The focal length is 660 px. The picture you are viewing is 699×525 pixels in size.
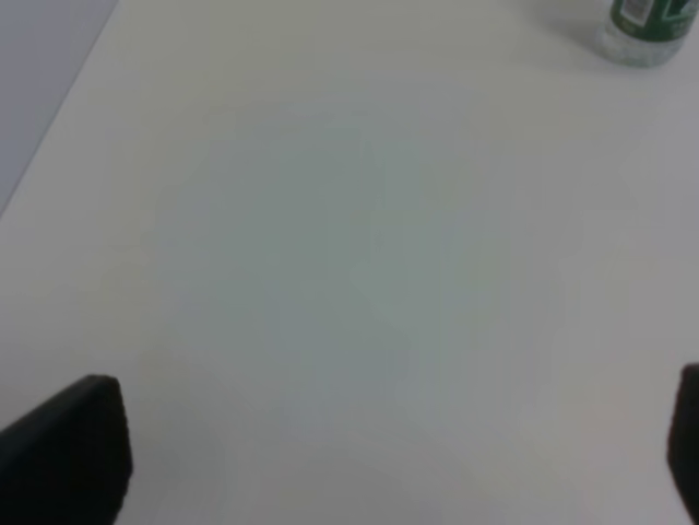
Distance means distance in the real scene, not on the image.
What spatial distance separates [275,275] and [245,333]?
0.040 meters

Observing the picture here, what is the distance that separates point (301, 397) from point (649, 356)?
0.169 m

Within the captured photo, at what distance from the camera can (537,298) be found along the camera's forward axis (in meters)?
0.349

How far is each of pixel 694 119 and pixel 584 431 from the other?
0.794ft

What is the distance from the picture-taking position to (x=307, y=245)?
37.8 cm

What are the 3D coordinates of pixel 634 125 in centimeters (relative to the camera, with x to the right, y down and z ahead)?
(18.3, -8.6, 43.1)

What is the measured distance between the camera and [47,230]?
392 millimetres

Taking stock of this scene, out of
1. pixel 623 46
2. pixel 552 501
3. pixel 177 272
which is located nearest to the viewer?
pixel 552 501

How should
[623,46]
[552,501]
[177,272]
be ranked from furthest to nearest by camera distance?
[623,46] → [177,272] → [552,501]

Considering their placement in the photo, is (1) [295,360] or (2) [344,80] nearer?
(1) [295,360]

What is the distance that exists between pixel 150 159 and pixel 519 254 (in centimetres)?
23.8

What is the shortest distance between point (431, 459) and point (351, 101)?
0.847 ft

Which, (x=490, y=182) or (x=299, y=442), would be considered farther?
(x=490, y=182)

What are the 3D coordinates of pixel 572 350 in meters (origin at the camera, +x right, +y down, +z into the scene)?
(0.110, 0.045, 0.329)

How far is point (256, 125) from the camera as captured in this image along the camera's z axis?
0.447 m

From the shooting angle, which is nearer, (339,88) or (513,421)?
(513,421)

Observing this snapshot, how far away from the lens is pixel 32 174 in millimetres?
424

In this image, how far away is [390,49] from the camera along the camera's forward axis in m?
0.494

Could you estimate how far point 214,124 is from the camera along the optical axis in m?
0.449

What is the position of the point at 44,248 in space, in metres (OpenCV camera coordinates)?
(-0.174, -0.006, 0.383)

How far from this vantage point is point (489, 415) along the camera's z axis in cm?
30.9

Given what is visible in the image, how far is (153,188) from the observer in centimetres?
41.2

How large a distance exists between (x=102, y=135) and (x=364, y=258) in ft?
0.674
